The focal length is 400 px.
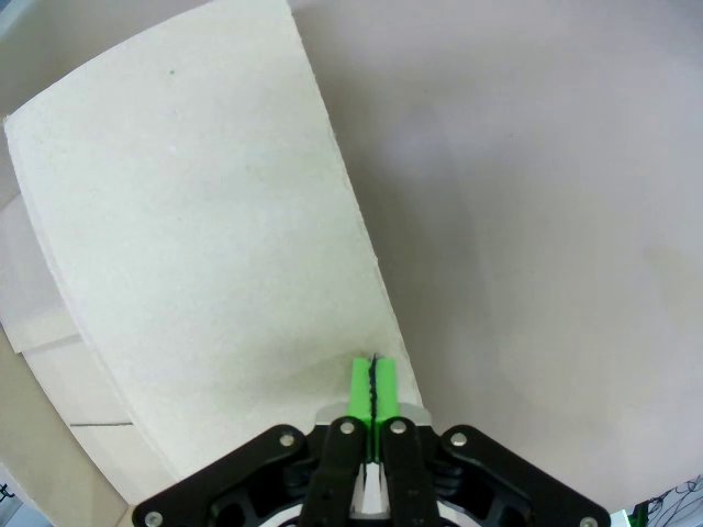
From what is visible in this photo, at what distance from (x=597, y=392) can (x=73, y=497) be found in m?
0.49

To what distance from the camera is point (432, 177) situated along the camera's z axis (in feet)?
0.65

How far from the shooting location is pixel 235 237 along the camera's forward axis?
0.13m

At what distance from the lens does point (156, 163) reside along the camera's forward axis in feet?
0.39

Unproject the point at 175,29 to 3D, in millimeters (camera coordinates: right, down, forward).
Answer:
(-60, -83, 106)

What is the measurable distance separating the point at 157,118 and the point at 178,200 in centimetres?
3.0

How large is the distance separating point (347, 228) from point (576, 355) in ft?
0.61

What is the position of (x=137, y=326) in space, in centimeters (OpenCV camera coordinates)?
(-8.4, 2.1, 13.7)

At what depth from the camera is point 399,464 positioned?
8.9cm

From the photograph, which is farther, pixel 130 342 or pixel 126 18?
pixel 126 18

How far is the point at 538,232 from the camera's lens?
0.20 m

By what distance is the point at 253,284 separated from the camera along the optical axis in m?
0.14

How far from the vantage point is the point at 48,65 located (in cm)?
19.0

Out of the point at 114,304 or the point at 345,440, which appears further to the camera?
the point at 114,304

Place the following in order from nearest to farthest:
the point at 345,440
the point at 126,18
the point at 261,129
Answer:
the point at 345,440 < the point at 261,129 < the point at 126,18

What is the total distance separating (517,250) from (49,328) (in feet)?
1.19

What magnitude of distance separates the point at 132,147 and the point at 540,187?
0.630 ft

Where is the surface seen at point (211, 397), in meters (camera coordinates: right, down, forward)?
(-0.057, 0.051, 0.148)

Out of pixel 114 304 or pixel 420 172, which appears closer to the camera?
pixel 114 304

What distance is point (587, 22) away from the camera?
15.4 centimetres

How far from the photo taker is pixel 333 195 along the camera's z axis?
0.13 meters

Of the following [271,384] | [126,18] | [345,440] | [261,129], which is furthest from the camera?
[126,18]

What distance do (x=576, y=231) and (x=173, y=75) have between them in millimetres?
209
